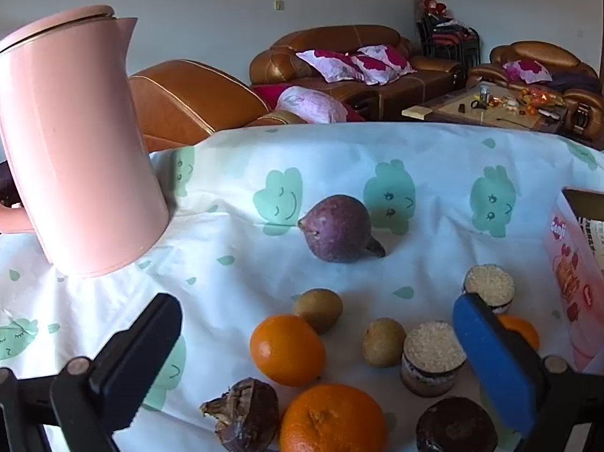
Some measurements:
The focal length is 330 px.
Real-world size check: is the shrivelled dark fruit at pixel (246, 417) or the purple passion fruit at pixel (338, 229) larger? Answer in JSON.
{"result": "purple passion fruit"}
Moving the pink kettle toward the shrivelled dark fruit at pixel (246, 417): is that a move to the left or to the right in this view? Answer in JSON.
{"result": "right"}
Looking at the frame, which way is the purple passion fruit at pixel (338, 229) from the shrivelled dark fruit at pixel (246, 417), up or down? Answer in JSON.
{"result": "up"}
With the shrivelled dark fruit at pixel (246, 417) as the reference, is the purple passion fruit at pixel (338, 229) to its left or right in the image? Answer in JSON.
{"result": "right"}
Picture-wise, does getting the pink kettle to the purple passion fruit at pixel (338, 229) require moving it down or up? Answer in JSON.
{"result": "down"}
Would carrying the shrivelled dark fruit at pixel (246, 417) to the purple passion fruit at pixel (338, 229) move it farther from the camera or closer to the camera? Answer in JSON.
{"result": "farther"}
